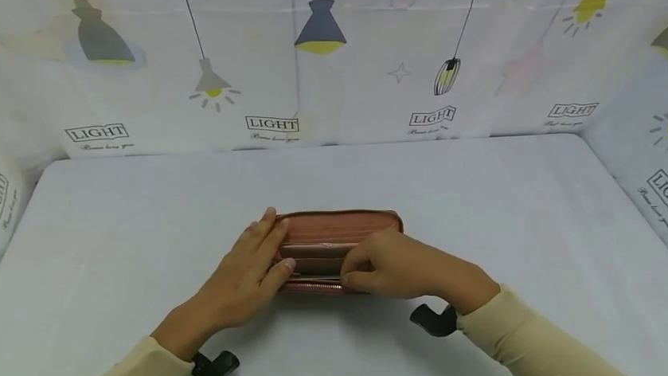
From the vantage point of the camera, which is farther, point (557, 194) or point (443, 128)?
point (443, 128)

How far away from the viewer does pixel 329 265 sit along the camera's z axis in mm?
489

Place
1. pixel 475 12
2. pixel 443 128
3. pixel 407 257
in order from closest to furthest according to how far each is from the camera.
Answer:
pixel 407 257
pixel 475 12
pixel 443 128

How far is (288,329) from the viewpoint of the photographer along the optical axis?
1.602ft

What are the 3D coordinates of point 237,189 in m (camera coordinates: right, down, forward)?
(-0.167, 0.004, 0.672)

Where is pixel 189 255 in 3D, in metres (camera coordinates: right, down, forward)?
(-0.214, 0.111, 0.567)

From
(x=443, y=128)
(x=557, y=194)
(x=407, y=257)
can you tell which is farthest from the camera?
(x=443, y=128)

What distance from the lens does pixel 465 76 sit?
0.649m

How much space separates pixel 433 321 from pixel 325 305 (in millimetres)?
158

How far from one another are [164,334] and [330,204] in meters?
0.336

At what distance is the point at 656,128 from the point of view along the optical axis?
63.3 cm

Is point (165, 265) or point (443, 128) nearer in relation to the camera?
point (165, 265)

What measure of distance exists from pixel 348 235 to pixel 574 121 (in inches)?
22.52

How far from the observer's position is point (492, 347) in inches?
13.59

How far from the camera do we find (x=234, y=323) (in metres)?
0.393

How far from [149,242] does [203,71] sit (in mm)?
298

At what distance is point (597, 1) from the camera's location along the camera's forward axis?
22.68 inches

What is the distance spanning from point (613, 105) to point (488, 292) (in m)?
0.593

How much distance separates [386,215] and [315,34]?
0.296m

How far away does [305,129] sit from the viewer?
2.278 feet

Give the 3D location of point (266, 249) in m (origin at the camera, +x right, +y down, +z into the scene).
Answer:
(-0.079, 0.081, 0.454)

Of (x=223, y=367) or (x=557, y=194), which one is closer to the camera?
(x=223, y=367)

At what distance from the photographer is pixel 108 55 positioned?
555 mm
